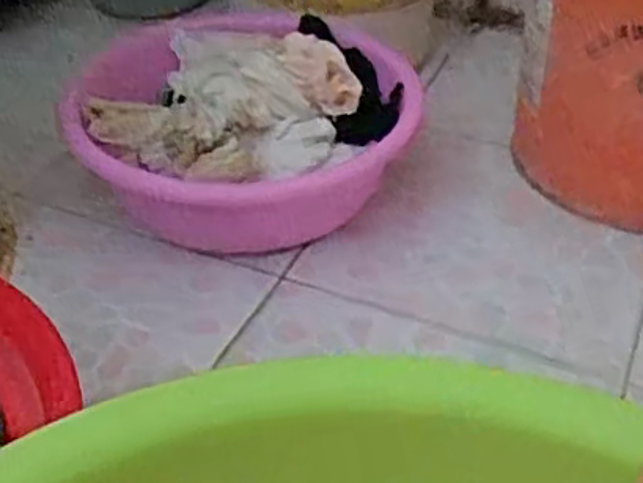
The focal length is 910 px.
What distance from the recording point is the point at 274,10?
3.213 ft

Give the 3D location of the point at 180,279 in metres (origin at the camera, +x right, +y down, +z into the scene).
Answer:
(-0.124, 0.033, 0.795)

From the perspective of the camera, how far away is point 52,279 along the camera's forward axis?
2.505 ft

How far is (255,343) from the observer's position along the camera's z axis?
75.5 cm

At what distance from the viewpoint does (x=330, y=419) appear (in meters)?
0.424

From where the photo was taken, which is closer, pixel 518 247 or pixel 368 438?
pixel 368 438

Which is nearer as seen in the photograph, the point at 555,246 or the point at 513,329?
the point at 513,329

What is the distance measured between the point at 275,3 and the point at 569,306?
44.9 centimetres

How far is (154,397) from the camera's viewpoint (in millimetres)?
418

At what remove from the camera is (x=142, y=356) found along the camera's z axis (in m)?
0.718

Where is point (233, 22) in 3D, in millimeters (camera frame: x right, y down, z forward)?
(-93, -230, 955)

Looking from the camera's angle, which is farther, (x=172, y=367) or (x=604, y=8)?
(x=604, y=8)

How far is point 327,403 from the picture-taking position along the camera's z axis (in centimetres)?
42.5

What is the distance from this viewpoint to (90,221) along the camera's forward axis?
841 mm

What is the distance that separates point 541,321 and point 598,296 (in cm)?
6.0

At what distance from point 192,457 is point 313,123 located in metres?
0.458

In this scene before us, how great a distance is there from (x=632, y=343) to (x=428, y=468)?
381 millimetres

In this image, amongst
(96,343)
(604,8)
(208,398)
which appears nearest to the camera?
(208,398)

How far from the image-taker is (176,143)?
0.744 metres

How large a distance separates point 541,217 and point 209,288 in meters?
0.333

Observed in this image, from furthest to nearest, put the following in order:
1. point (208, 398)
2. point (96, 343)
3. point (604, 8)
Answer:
point (604, 8)
point (96, 343)
point (208, 398)

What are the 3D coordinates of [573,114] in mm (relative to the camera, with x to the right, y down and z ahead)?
(232, -118, 846)

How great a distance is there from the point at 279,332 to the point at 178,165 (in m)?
0.162
